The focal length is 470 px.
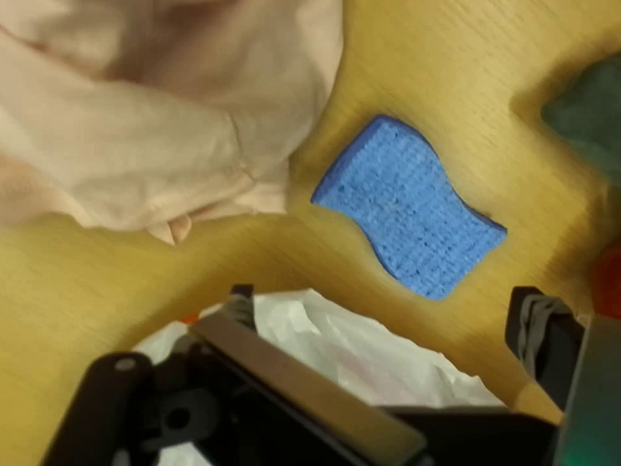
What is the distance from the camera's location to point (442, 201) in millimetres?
285

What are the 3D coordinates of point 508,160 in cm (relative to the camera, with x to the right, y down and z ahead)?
(12.2, -4.5, 29.8)

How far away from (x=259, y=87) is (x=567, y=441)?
8.55 inches

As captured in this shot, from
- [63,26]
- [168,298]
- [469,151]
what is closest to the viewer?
[63,26]

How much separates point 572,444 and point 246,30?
0.735 feet

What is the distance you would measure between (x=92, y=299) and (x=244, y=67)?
190 millimetres

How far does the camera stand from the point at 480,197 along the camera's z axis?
0.306m

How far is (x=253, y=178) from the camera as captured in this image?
0.263m

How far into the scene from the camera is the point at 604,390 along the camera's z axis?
0.289 feet

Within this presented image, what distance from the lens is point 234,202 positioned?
0.914 ft

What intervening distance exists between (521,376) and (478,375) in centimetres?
3.1

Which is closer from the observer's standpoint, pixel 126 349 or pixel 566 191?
pixel 566 191

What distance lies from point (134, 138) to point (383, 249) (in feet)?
0.519

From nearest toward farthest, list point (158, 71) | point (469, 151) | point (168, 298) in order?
point (158, 71) < point (469, 151) < point (168, 298)

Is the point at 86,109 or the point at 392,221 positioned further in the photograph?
the point at 392,221

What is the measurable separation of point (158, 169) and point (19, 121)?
0.199 feet

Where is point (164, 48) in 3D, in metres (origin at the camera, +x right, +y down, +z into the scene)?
(-0.068, -0.086, 0.219)

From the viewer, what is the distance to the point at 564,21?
10.74 inches

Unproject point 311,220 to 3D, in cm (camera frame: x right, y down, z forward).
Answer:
(0.0, -0.8, 30.6)

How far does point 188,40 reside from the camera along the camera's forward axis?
22.7 centimetres

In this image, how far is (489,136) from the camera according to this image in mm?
293

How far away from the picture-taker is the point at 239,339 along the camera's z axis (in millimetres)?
107
